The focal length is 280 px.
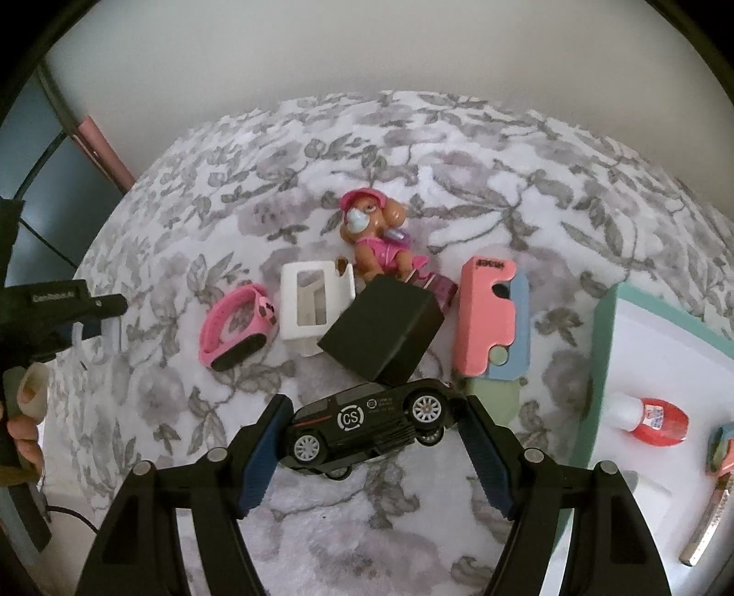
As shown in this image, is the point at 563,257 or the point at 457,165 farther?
the point at 457,165

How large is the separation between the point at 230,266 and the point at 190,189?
0.22 metres

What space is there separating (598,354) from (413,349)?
0.11 meters

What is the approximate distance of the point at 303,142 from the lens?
28.4 centimetres

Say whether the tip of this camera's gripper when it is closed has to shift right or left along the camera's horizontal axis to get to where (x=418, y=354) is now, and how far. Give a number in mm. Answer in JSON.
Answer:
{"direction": "right", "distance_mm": 21}

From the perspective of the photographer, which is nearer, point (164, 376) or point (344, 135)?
point (164, 376)

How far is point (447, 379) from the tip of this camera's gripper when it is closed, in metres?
0.05

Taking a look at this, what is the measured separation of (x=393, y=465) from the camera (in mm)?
137

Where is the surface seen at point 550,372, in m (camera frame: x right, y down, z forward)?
(0.103, 0.029, 0.138)

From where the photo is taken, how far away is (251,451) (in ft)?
0.23

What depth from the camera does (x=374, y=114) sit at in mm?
283

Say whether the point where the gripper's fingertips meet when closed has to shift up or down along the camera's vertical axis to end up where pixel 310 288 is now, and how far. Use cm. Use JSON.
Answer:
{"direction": "up", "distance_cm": 5.7}

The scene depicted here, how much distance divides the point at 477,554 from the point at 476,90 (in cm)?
49.4

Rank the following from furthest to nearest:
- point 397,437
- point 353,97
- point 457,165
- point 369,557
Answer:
point 353,97 → point 457,165 → point 369,557 → point 397,437

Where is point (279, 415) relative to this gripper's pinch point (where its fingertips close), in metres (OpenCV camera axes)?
(-0.034, -0.004, -0.036)

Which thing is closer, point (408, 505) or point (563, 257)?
point (408, 505)

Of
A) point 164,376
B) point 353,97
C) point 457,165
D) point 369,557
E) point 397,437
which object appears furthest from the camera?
point 353,97

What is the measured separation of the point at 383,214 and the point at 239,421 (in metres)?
0.16

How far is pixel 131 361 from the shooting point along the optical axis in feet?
0.67

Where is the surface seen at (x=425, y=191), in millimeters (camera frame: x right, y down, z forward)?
(42, -105, 206)

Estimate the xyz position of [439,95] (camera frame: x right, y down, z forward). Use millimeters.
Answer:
(92, -310, 284)

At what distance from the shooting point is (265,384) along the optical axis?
0.17 meters

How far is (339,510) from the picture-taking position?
0.428ft

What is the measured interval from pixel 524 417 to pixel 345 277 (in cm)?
12.7

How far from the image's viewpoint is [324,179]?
0.715ft

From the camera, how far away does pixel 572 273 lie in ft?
0.51

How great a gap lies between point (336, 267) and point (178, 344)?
0.499ft
